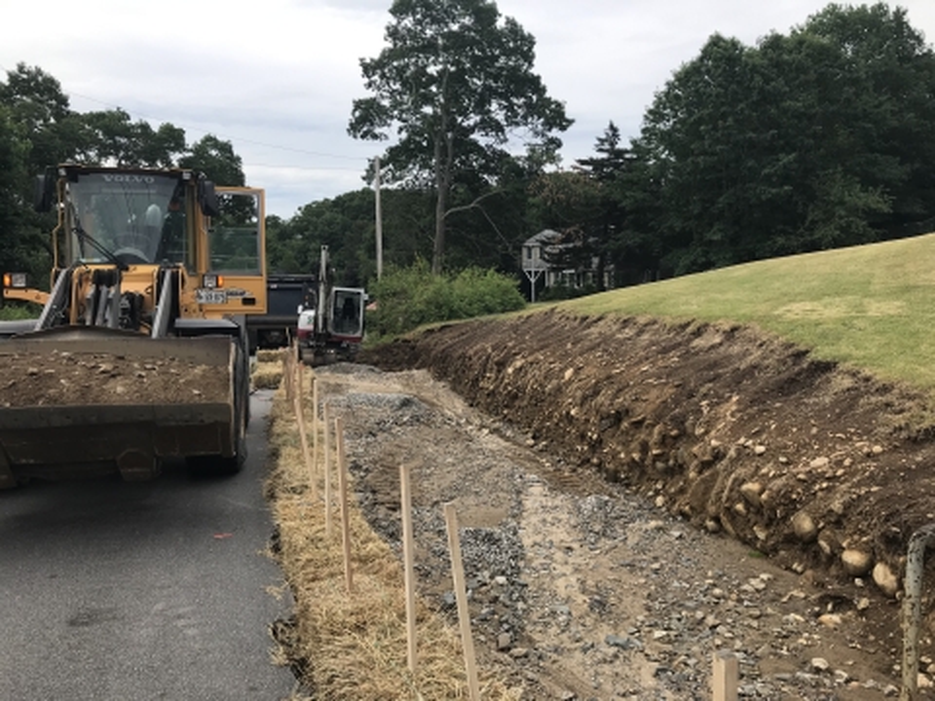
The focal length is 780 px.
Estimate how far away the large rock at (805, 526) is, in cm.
610.2
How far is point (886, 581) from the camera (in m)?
5.254
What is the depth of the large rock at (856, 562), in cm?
550.8
